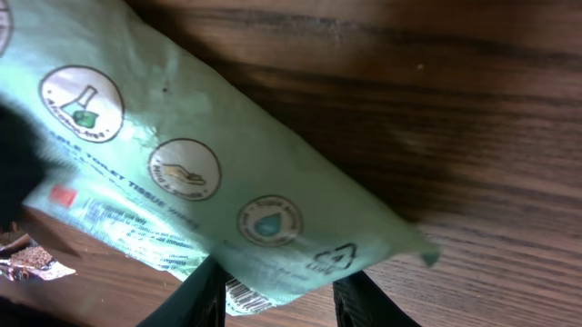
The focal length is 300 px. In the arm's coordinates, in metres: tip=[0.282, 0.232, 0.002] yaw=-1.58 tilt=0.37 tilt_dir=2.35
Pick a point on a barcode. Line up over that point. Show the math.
Barcode: at (249, 301)
Going straight down, the gripper lands at: (287, 270)
Offset right in the image ≈ -0.009 m
Offset up in the image ≈ -0.003 m
Image right, in the arm's axes = (cos(yaw), sin(yaw)) = (cos(-1.58), sin(-1.58)) = (-0.009, -1.000)
Image up, in the arm's axes = (-sin(yaw), cos(yaw)) = (1.000, -0.009)
Move = offset right × image right + offset up × image up = -0.009 × (-0.009, -1.000) + (-0.003) × (1.000, -0.009) = (-0.003, 0.009) m
Target = tip + move = (0.282, 0.232) + (-0.003, 0.009) = (0.279, 0.241) m
Distance to move = √((-0.003)² + 0.009²) = 0.009 m
Already lined up (within 0.02 m)? 0.009 < 0.02, so yes
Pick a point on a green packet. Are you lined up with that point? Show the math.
Green packet: at (203, 183)
Going straight down, the gripper lands at: (287, 270)
Offset right in the image ≈ -0.015 m
Offset up in the image ≈ 0.044 m
Image right, in the arm's axes = (cos(yaw), sin(yaw)) = (cos(-1.58), sin(-1.58)) = (-0.009, -1.000)
Image up, in the arm's axes = (-sin(yaw), cos(yaw)) = (1.000, -0.009)
Move = offset right × image right + offset up × image up = -0.015 × (-0.009, -1.000) + 0.044 × (1.000, -0.009) = (0.044, 0.015) m
Target = tip + move = (0.282, 0.232) + (0.044, 0.015) = (0.326, 0.247) m
Distance to move = √(0.044² + 0.015²) = 0.046 m
Lined up (within 0.02 m)? 0.046 ≥ 0.02, so no
